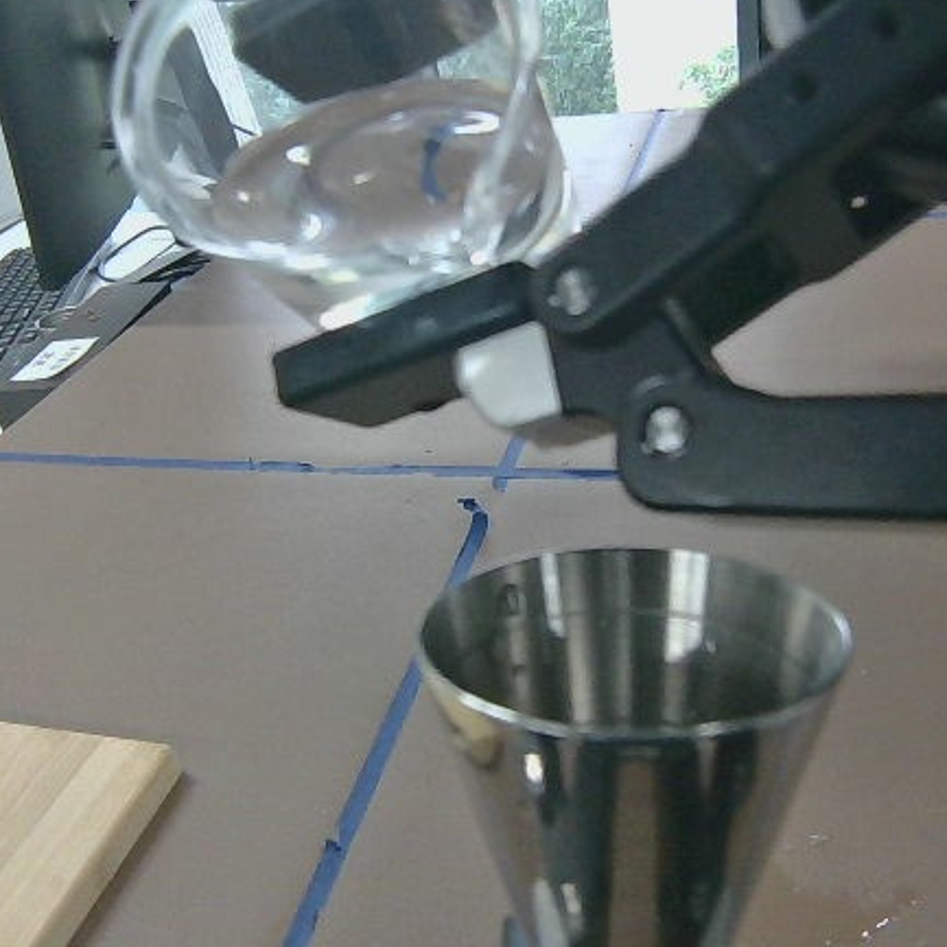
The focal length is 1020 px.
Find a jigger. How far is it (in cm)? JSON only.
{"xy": [593, 749], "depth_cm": 17.1}
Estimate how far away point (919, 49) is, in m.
0.100
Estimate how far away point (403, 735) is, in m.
0.459
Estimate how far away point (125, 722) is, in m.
0.488
